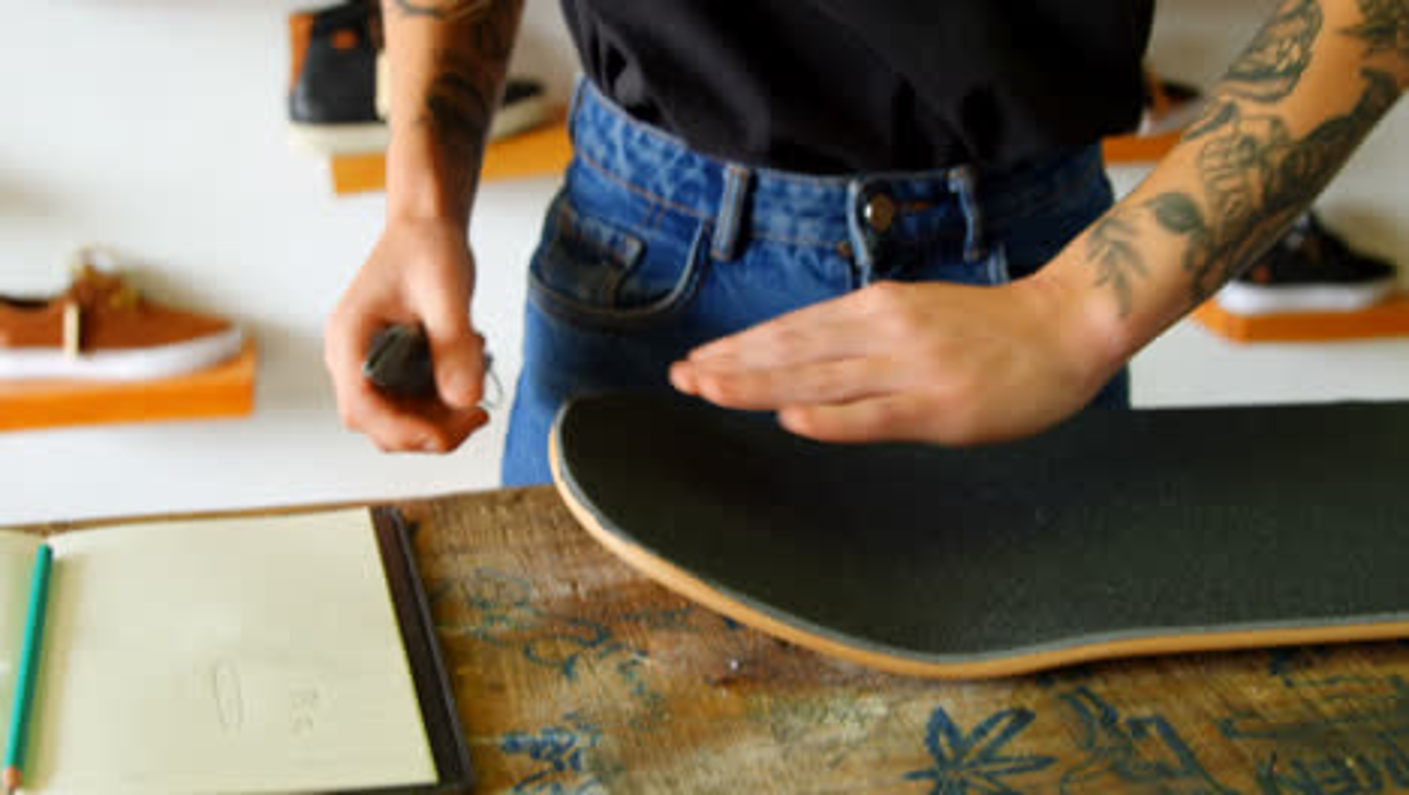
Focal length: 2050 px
Operator: The shelf at pixel (x=498, y=161) and the spot at (x=1262, y=365): how much farther off is the second one (cm)?
Robot: 55 centimetres.
Operator: distance from camera to the blue jeans (cm)?
Robot: 124 centimetres.
Operator: What is the distance between the camera and the belt loop at pixel (x=970, y=212) (cm)?
Robot: 122 centimetres.
Operator: depth of the spot at (x=1061, y=597)
Answer in cm.
Robot: 106 centimetres.
Operator: Using depth, how far is the blue jeans at pixel (x=751, y=251) from the shelf at pixel (x=498, y=161) (cm)?
Robot: 78 centimetres.
